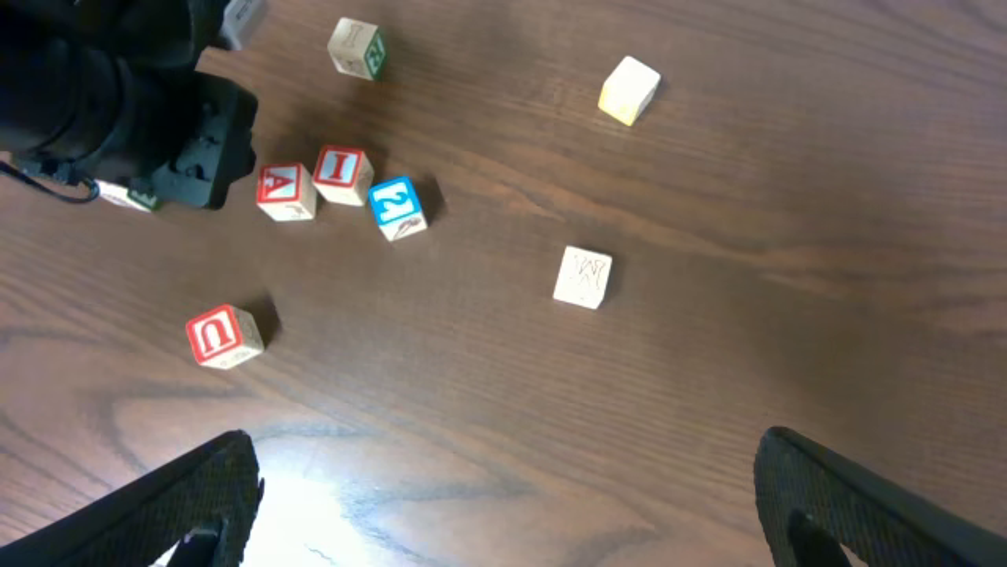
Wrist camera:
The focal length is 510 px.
Can the hand, opened 1.8 centimetres, get around the pale block at pixel (x=582, y=282)?
Nope.

